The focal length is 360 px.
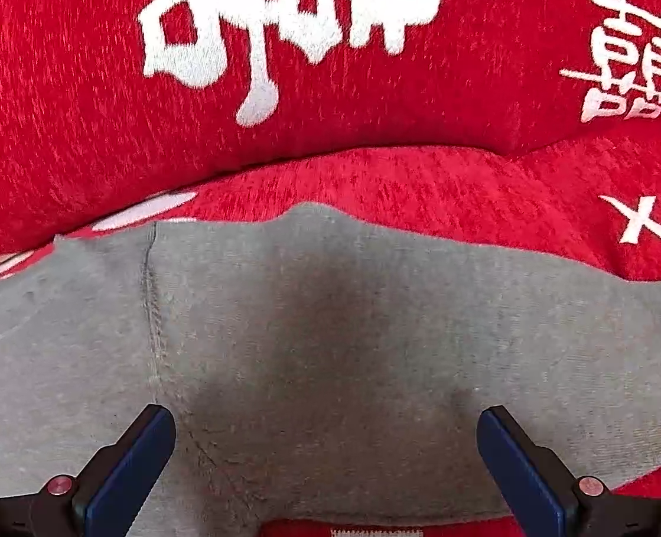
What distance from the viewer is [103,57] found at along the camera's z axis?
0.165m

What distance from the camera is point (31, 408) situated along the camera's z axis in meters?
0.146

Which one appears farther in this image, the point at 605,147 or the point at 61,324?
the point at 605,147

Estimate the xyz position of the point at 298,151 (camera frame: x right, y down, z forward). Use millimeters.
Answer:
(-24, -88, 264)

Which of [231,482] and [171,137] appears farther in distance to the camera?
[171,137]

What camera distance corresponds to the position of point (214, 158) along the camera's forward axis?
0.813 feet

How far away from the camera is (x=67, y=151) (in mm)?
199

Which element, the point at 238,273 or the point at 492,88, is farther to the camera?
the point at 492,88

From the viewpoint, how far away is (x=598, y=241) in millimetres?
219

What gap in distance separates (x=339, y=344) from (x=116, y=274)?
15.1 centimetres

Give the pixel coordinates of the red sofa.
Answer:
[26, 77]

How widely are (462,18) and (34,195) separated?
338 mm

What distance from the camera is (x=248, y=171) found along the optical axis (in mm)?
279

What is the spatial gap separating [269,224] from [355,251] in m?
0.055

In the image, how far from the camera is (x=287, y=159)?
0.921 feet

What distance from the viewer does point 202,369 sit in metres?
0.150

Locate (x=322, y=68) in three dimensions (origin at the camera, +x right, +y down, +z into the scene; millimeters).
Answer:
(-5, -125, 204)

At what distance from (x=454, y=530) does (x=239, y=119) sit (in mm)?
249
